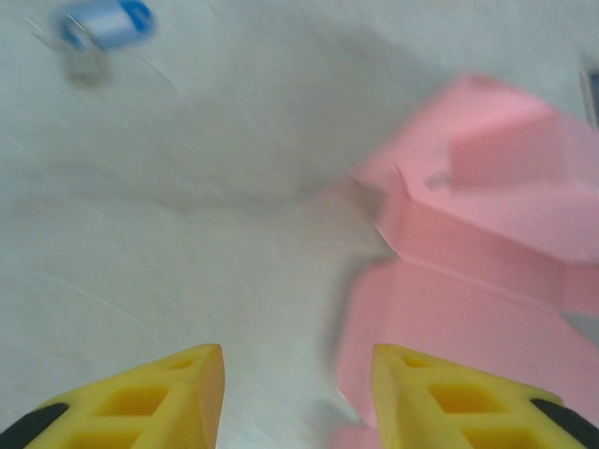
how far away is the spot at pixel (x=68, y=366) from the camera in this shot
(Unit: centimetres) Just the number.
17
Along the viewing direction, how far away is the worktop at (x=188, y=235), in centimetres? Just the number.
20
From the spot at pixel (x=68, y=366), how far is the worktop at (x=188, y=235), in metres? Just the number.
0.08
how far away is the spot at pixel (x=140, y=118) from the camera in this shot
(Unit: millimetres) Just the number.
196
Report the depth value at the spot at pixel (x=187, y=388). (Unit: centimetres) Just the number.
7
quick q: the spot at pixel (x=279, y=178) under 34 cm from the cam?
Yes
